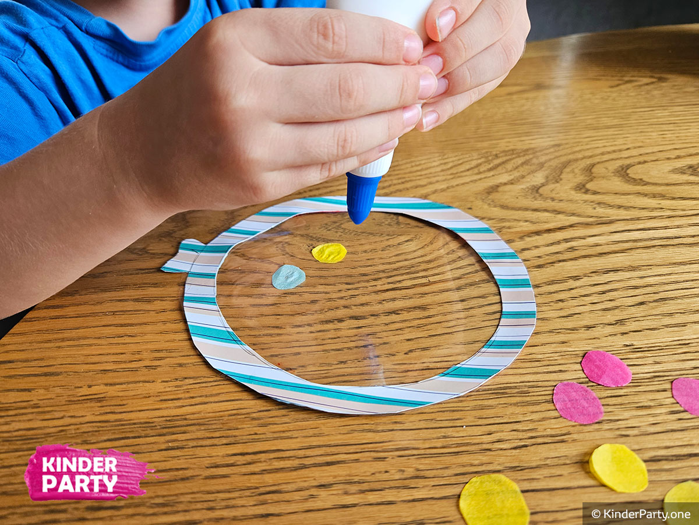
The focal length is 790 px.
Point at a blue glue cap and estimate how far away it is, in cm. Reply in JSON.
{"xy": [364, 187], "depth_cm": 31.2}
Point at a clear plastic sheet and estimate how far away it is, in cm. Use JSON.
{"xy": [361, 300], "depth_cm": 32.3}
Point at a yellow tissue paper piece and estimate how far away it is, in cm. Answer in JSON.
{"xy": [618, 468], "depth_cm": 25.2}
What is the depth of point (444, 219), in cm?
37.0
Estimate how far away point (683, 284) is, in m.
0.324
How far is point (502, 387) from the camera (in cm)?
28.4
